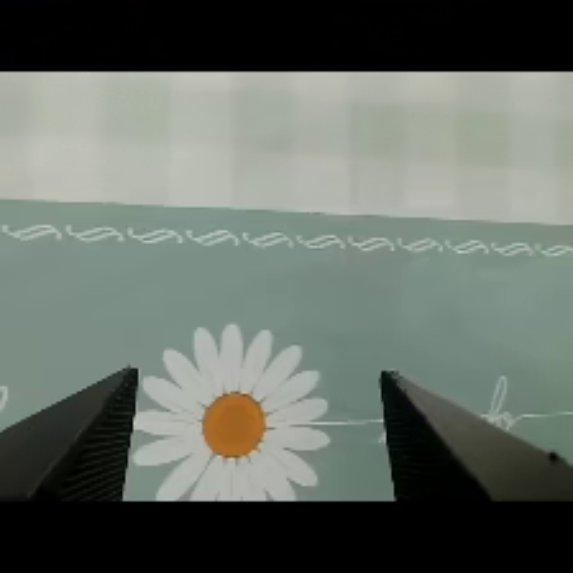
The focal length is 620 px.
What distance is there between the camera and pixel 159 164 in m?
0.371

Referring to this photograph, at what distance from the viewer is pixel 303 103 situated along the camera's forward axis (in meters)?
0.398

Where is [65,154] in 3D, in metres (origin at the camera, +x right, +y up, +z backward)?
(-0.118, 0.083, -0.359)

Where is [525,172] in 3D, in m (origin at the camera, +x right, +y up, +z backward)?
(0.182, 0.087, -0.432)

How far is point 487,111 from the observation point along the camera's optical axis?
430 mm

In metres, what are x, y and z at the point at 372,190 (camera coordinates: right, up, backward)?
(0.069, 0.069, -0.403)

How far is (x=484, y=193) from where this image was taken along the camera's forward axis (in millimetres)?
422

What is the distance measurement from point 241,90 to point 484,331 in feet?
0.734

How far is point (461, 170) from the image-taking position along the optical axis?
420mm

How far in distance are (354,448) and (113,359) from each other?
0.156 meters

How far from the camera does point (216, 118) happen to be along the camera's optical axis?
38.3cm

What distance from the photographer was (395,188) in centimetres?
40.7

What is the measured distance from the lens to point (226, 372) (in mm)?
366

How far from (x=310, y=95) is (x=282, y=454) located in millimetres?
228

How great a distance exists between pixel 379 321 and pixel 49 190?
0.707 feet

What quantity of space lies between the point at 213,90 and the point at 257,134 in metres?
0.038

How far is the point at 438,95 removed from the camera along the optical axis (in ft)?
1.384
